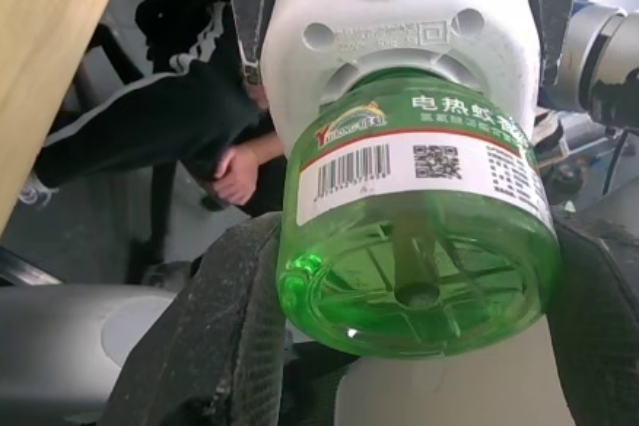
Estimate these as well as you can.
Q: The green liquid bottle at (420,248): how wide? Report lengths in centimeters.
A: roughly 3.8 centimeters
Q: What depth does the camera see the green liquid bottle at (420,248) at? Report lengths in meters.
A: roughly 0.076 meters
